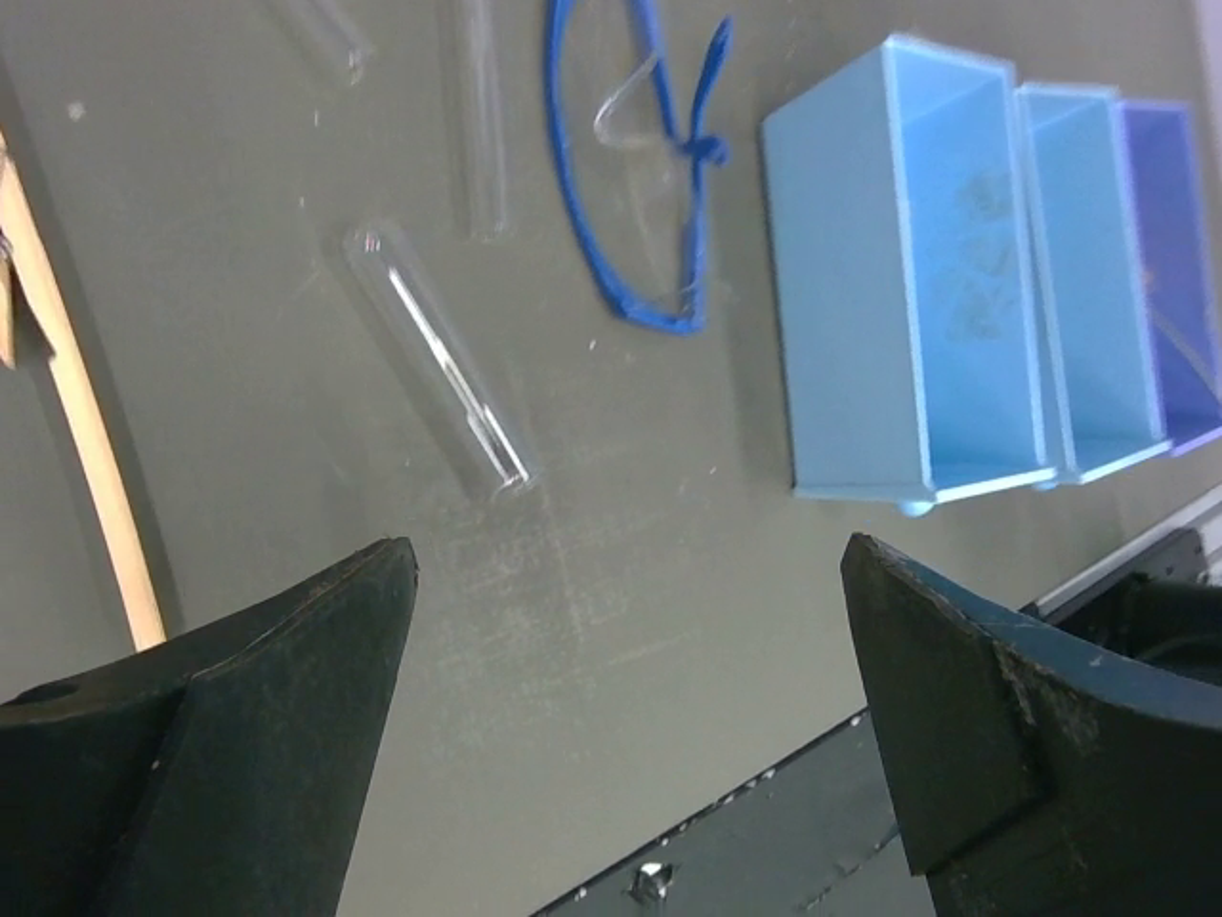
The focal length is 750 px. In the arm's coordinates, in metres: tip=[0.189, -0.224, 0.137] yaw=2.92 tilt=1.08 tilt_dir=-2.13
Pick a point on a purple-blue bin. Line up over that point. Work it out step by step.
Purple-blue bin: pixel (1173, 230)
Going straight down, the gripper lands at: (443, 550)
Gap right in the picture ≈ 0.360 m
Gap up in the picture ≈ 0.164 m
Picture right, in the arm's axes = (cos(yaw), sin(yaw)) = (cos(2.92), sin(2.92)) = (-0.976, 0.220)
Picture up, in the arm's axes = (-sin(yaw), cos(yaw)) = (-0.220, -0.976)
Move = gap right · picture right + gap up · picture up = 0.360 · (-0.976, 0.220) + 0.164 · (-0.220, -0.976) = (-0.387, -0.081) m
Target = tip + move = (0.189, -0.224) + (-0.387, -0.081) = (-0.198, -0.305) m
Distance to move = √((-0.387)² + (-0.081)²) = 0.395 m
Lined up to begin with (within 0.02 m)? 0.395 ≥ 0.02, so no
